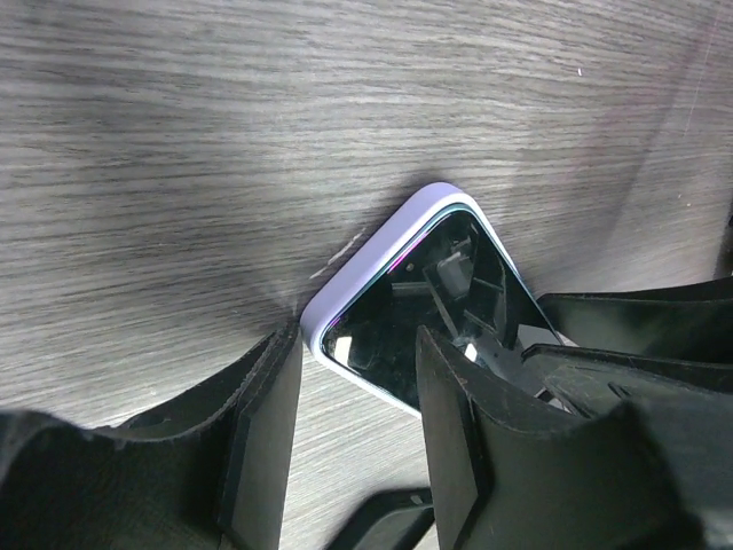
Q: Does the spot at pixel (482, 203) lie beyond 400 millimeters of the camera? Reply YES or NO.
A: NO
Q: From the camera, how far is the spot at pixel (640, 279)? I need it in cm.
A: about 30.1 centimeters
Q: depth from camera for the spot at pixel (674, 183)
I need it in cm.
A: about 25.3 centimeters
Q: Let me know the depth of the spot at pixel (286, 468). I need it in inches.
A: about 4.7 inches
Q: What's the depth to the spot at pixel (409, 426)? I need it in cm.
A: about 23.2 centimeters
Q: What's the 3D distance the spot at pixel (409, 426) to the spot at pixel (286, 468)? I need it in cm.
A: about 12.2 centimeters
